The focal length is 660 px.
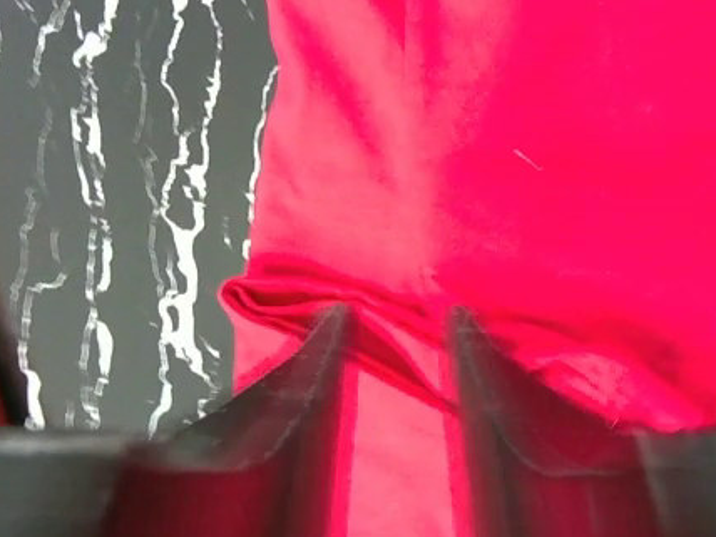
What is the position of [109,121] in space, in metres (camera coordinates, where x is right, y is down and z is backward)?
(-0.109, -0.065, -0.291)

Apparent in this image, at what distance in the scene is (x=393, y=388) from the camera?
227mm

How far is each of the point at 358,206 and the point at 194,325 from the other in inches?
4.35

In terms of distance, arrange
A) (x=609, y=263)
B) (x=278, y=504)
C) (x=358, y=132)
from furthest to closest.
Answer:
(x=358, y=132) → (x=609, y=263) → (x=278, y=504)

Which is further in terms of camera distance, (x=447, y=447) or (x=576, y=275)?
(x=447, y=447)

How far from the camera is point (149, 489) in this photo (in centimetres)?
4.2

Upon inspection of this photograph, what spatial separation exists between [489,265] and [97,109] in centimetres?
19.7

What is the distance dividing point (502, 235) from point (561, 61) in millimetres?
51

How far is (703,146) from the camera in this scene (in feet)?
0.517

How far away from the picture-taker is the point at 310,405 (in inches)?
3.53

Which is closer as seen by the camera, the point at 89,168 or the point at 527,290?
the point at 527,290

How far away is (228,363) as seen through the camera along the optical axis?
28.0cm

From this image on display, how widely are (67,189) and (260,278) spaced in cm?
13.3

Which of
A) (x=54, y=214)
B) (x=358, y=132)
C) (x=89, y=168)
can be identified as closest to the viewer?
(x=358, y=132)

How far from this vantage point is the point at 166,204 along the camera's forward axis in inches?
11.11

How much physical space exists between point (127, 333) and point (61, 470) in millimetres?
294

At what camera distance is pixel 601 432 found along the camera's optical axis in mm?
77

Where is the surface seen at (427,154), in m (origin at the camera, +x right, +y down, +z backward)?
(0.021, -0.034, -0.194)

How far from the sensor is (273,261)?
0.777ft

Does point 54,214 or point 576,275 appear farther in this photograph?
point 54,214

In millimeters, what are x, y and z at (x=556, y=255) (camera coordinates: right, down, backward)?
(56, -4, -182)

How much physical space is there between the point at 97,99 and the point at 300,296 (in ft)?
0.457

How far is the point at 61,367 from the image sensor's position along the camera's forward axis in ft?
1.147
